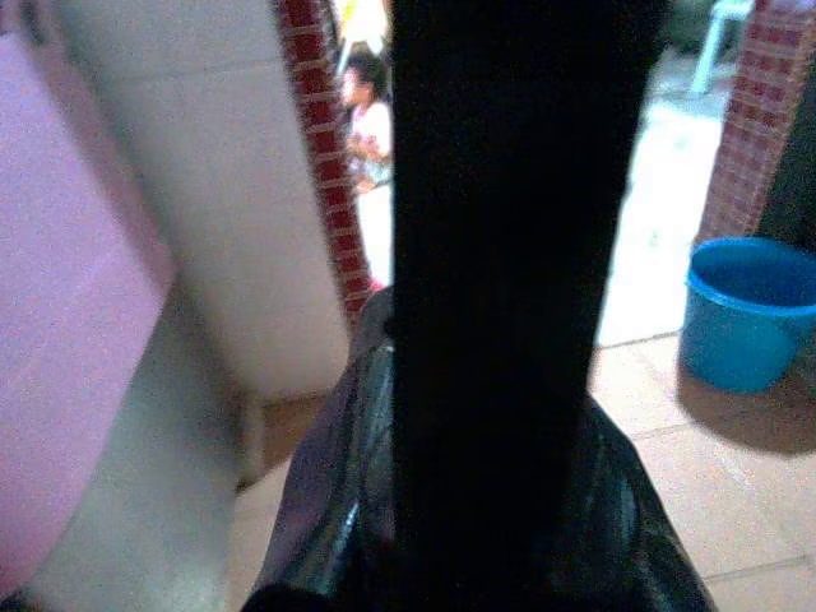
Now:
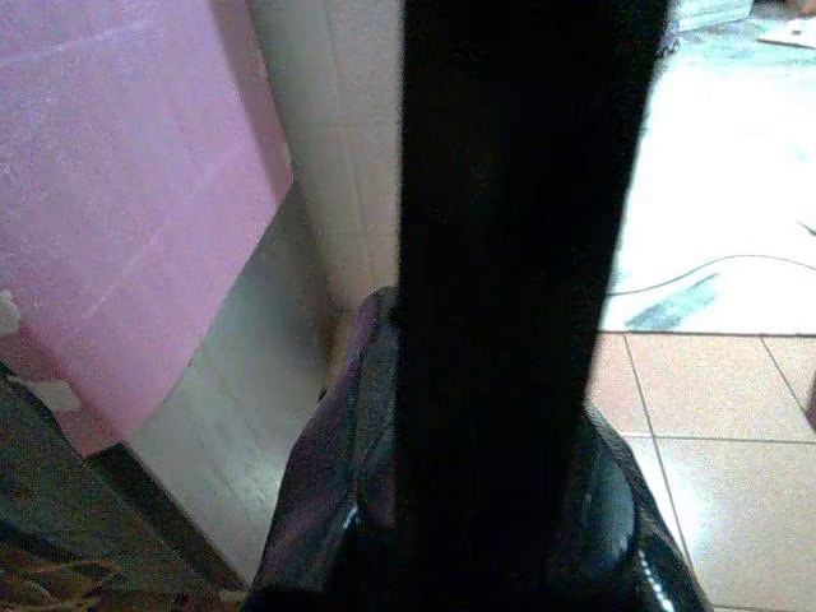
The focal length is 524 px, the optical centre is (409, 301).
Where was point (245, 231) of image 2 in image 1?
[131, 335]
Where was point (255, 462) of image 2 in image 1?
[173, 579]
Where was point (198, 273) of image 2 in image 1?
[86, 389]
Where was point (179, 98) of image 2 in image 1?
[42, 216]
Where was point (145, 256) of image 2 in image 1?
[25, 383]
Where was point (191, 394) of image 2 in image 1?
[94, 519]
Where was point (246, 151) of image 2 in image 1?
[121, 255]
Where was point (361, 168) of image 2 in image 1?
[243, 252]
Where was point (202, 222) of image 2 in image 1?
[83, 335]
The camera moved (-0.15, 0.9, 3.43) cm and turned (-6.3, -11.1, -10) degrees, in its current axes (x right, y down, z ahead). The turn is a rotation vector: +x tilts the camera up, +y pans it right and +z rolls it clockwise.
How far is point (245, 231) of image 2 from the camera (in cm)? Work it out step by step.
Match in image 1: (131, 335)
Lens distortion: small
Without the rotation = (131, 335) rotated by (6.3, 11.1, 10) degrees = (253, 240)
Disparity in y = 240 - 231 = 9 px, too small to triangulate
Depth by eye: about 69.4 cm
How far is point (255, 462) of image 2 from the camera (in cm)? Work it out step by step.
Match in image 1: (173, 579)
Lens distortion: small
Without the rotation = (173, 579) rotated by (6.3, 11.1, 10) degrees = (260, 462)
Disparity in x = 260 - 255 = 5 px, too small to triangulate
Depth by eye: about 74.4 cm
